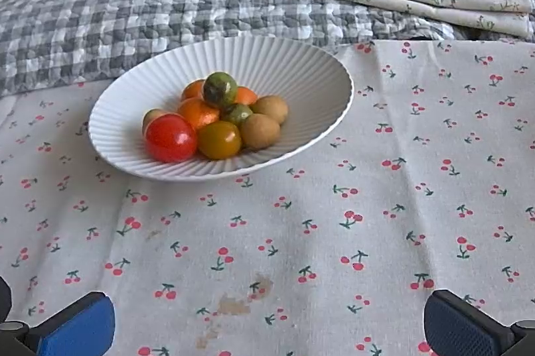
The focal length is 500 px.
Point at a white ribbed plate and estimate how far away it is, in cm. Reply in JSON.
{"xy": [315, 85], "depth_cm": 40.7}
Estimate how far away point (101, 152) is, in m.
0.341
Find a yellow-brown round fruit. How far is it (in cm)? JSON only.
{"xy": [260, 130], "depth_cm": 35.3}
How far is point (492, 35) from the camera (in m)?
0.465
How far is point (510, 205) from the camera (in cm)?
31.0
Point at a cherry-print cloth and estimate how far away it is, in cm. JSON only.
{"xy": [485, 172], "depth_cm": 33.9}
